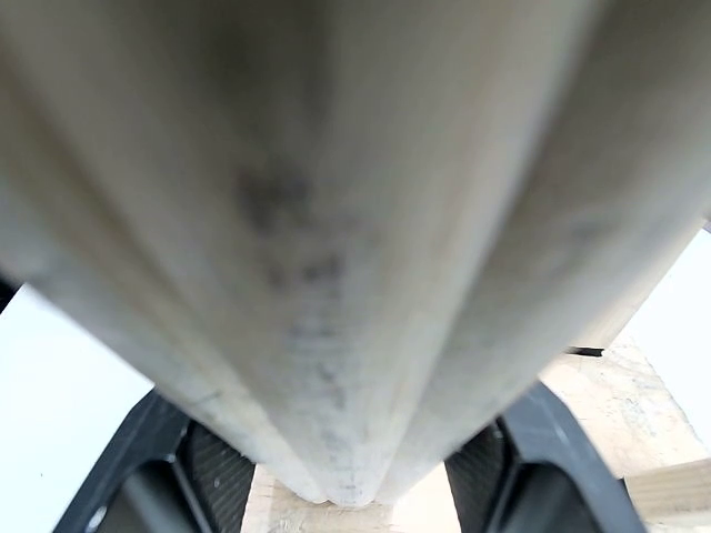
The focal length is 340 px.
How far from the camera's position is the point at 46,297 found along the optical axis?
52mm

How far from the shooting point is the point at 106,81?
0.155 ft

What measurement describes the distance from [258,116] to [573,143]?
0.138 ft

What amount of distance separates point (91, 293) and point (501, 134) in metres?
0.064

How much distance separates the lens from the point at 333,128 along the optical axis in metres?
0.045

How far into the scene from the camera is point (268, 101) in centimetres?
4.4

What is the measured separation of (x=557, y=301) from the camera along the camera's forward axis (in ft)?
0.166

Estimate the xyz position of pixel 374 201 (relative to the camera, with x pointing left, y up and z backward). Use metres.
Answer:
(-0.003, 0.012, -0.046)

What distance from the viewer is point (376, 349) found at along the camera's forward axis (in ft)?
0.174

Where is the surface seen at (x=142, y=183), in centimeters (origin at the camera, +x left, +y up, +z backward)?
(2.9, 1.5, -4.8)

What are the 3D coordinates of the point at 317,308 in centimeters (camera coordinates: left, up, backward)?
(0.5, -0.3, -5.1)

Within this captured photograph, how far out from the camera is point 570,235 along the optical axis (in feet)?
0.155

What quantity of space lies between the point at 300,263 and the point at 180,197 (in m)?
0.019

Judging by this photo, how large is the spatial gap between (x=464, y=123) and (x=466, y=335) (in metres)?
0.030

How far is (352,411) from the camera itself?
0.199 feet

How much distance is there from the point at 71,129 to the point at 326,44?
37 mm

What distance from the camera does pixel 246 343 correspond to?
54 millimetres
